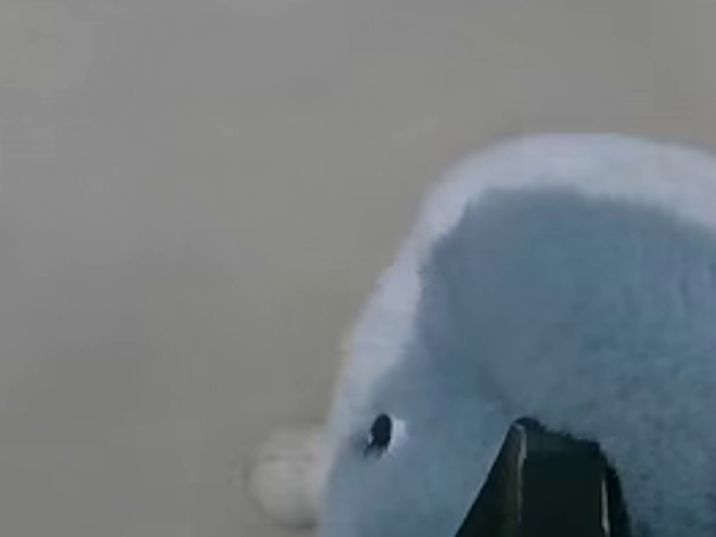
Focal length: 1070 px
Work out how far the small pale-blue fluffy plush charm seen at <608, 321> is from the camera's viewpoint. 8.4 cm
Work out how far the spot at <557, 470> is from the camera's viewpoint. 7.6 cm
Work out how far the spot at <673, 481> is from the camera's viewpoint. 7.7 cm
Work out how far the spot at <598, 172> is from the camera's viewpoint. 9.2 cm
